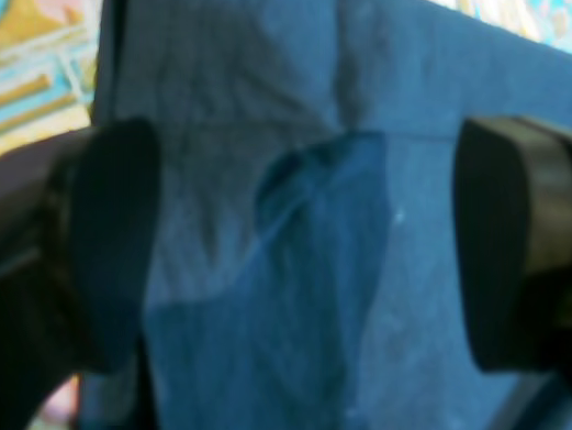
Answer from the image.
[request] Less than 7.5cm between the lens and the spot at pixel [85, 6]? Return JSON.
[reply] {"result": false}
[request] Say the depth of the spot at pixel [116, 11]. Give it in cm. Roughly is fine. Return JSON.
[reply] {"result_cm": 12}
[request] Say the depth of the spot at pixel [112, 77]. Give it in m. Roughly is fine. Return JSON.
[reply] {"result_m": 0.12}
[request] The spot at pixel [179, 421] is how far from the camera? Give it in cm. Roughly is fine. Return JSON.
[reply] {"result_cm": 12}
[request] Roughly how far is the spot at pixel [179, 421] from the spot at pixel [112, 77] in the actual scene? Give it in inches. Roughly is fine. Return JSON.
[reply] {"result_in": 3}
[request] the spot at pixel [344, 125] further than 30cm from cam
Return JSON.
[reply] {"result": false}
